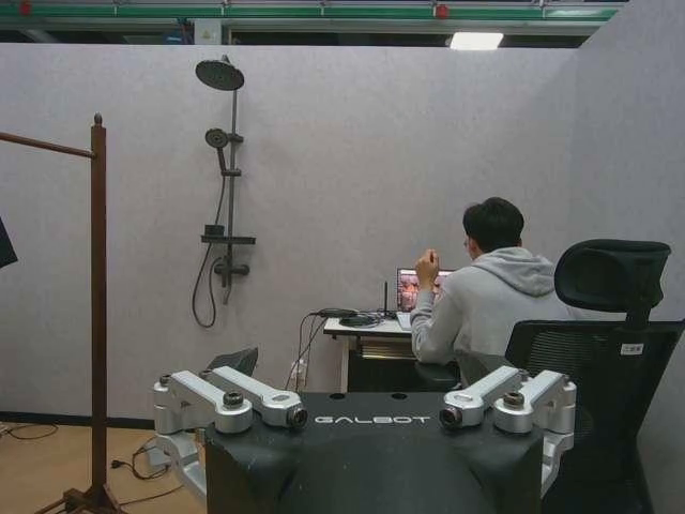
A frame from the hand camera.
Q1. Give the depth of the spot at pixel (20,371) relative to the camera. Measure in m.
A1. 2.05

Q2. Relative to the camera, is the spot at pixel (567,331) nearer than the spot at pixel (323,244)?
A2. Yes

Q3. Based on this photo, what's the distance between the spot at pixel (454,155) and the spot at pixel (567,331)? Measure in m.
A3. 1.34

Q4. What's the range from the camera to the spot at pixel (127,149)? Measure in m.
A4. 2.02

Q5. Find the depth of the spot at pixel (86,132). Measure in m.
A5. 2.00

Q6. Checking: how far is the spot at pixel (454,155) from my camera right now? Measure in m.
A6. 1.97

